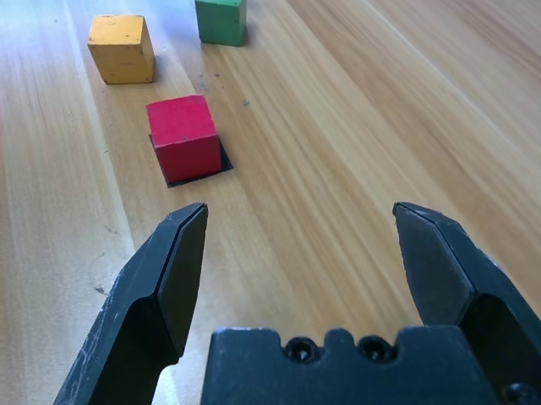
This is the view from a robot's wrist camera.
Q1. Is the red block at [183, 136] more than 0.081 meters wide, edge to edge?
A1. No.

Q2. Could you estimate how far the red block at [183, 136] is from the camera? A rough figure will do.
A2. 8 inches.

